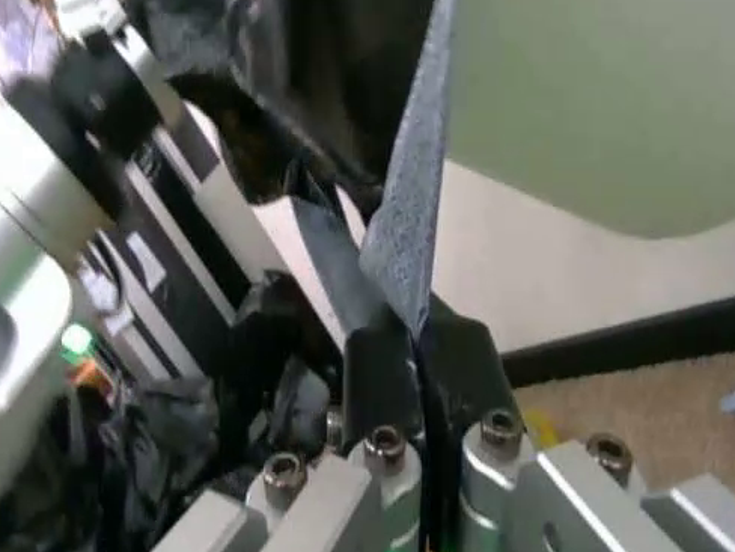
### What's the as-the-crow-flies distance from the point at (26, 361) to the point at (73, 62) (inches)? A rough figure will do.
4in

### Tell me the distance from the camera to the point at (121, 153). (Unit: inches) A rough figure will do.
10in

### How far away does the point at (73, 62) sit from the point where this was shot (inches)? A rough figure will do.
9in

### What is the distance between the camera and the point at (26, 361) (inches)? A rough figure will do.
8in

